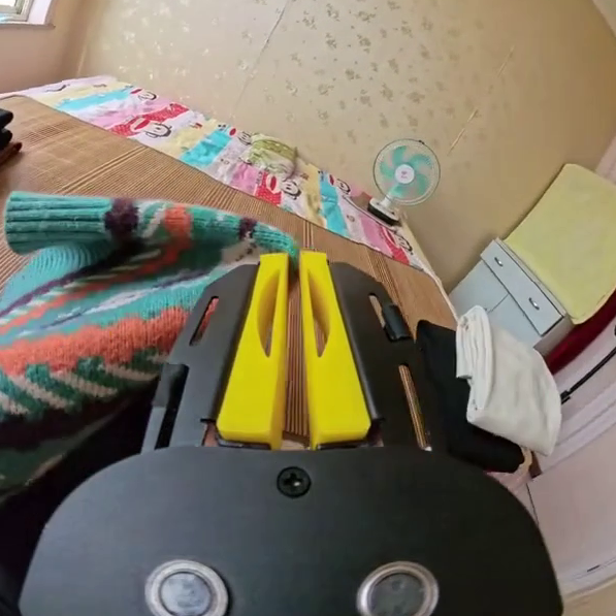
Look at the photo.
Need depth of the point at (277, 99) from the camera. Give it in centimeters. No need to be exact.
Somewhere near 153 centimeters.
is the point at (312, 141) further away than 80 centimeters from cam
yes
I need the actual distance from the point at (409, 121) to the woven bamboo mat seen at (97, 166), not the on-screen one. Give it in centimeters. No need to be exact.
Around 183 centimeters.
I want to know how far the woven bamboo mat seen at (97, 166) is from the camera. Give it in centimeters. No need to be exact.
The depth is 72 centimeters.
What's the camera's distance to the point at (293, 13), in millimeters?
About 1142 millimeters.
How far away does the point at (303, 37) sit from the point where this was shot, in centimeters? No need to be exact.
125 centimeters or so.
